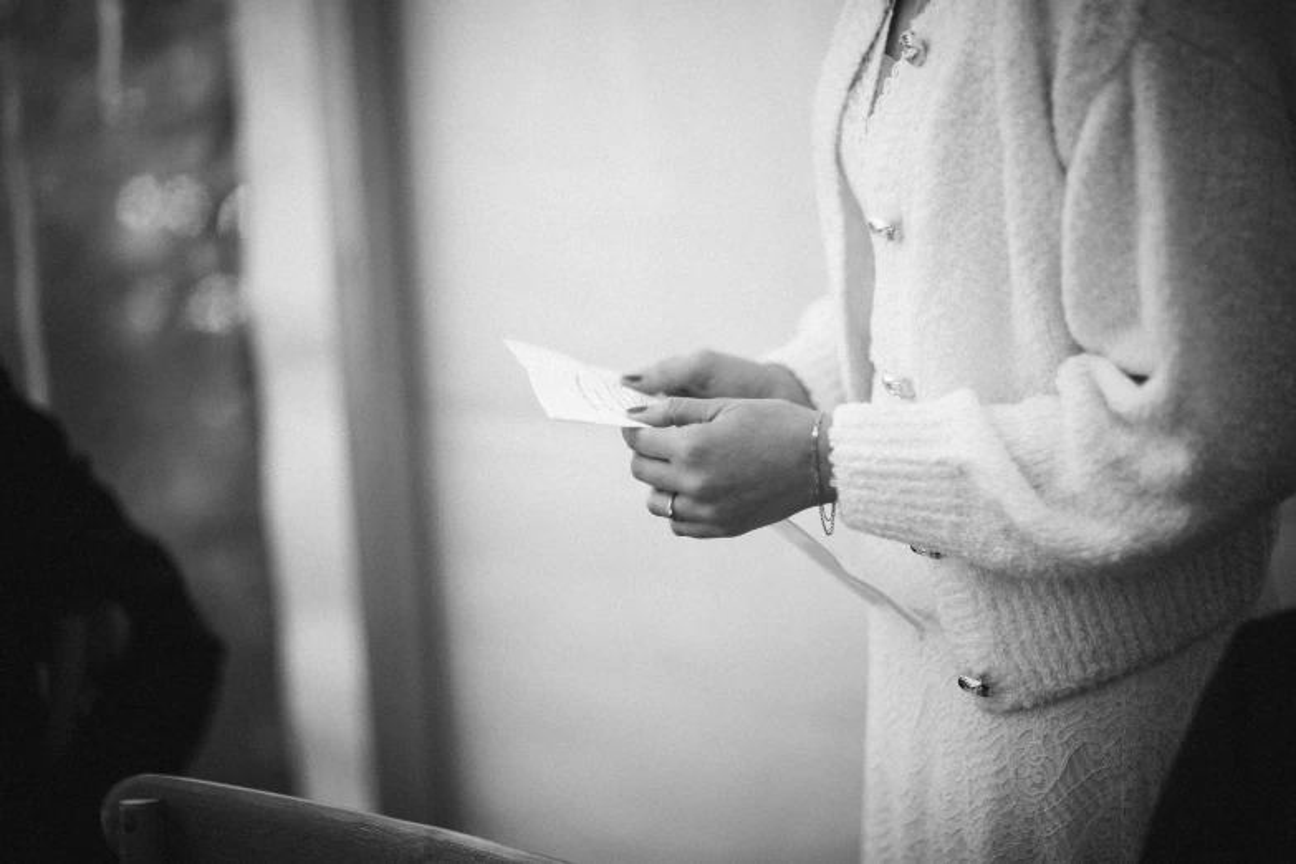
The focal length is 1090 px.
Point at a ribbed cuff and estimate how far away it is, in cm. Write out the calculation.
Location: (899, 470)
Edge pixels: (858, 403), (942, 545)
Apparent size = sqrt((942 - 858)^2 + (545 - 403)^2) = 165 px
True size: about 7.9 cm
Depth = focal length * true size / apparent size = 1090 * 7.9 / 165 = 52.2 cm
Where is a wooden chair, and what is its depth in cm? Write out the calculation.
Location: (270, 828)
Edge pixels: (101, 811), (552, 861)
Apparent size = sqrt((552 - 101)^2 + (861 - 811)^2) = 454 px
True size: about 24.5 cm
Depth = focal length * true size / apparent size = 1090 * 24.5 / 454 = 58.8 cm
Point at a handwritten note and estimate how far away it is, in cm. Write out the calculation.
Location: (611, 406)
Edge pixels: (505, 340), (922, 624)
Apparent size = sqrt((922 - 505)^2 + (624 - 340)^2) = 505 px
True size: about 27.9 cm
Depth = focal length * true size / apparent size = 1090 * 27.9 / 505 = 60.2 cm
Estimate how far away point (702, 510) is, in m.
0.556
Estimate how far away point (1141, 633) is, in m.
0.534
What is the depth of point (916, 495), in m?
0.514
